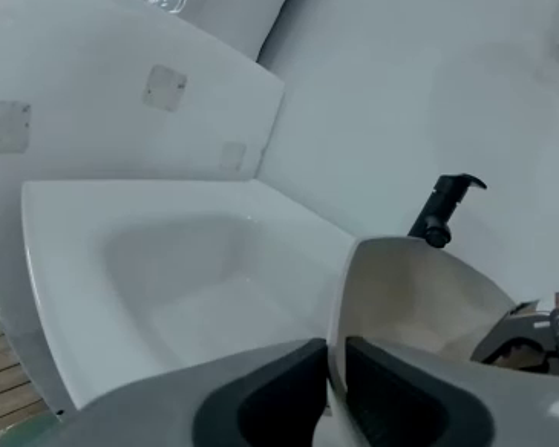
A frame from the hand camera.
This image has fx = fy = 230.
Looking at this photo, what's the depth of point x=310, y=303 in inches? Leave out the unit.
12.9

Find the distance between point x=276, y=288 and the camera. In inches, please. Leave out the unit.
13.9

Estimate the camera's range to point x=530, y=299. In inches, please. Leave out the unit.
9.8

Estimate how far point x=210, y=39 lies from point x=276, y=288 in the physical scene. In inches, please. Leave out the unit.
16.0

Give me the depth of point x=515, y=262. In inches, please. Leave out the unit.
10.5

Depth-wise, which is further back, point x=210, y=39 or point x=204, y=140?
point x=204, y=140

